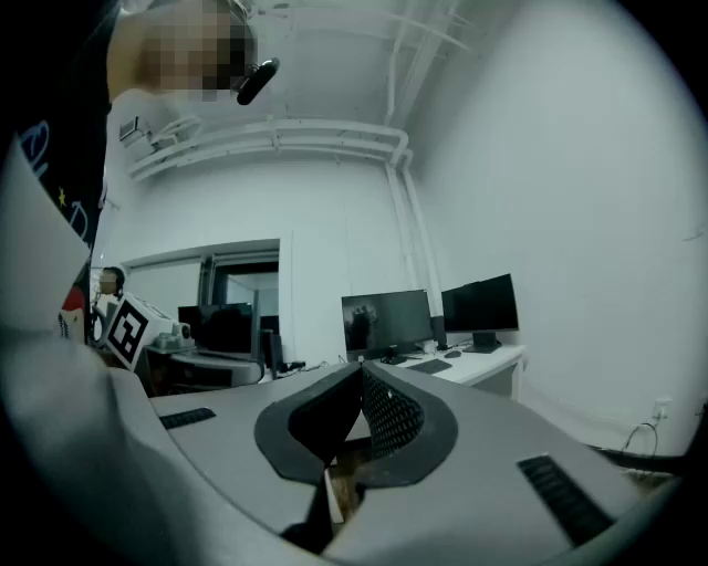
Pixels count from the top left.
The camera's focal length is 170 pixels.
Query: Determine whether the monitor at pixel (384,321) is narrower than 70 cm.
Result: yes
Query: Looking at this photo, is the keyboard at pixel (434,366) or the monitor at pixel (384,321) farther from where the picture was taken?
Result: The monitor, I'd say.
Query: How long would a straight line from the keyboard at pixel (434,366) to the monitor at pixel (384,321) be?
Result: About 16.4 in apart.
